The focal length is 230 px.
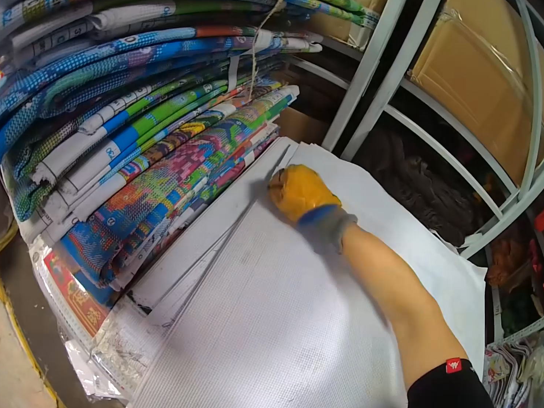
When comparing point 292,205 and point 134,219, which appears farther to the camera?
point 292,205

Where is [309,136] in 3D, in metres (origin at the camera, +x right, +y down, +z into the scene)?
(0.094, -0.169, 0.544)

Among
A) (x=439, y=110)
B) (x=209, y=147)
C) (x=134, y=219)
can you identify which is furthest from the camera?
(x=439, y=110)

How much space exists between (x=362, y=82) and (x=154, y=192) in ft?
1.441

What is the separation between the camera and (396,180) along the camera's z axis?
44.5 centimetres

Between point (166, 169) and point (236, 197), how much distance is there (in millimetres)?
150

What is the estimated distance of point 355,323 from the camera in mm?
254

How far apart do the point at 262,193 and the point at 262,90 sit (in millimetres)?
200

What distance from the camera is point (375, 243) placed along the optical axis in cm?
24.9

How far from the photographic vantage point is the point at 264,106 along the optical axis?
35.8cm

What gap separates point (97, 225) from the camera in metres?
0.175

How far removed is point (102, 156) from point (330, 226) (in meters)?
0.269

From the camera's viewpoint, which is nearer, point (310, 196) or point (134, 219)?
point (134, 219)

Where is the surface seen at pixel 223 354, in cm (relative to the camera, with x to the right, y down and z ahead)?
(-4.9, 15.7, 19.4)

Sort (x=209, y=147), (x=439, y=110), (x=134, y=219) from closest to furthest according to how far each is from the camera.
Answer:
(x=134, y=219) → (x=209, y=147) → (x=439, y=110)

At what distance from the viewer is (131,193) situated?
0.206m

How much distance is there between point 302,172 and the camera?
0.987 ft

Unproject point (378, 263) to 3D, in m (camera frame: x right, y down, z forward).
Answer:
(0.125, 0.068, 0.239)

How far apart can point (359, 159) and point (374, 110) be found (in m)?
0.125

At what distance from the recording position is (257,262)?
0.903ft

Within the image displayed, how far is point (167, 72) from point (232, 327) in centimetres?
28.2

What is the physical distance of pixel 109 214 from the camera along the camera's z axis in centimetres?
18.4

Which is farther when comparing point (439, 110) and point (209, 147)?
point (439, 110)
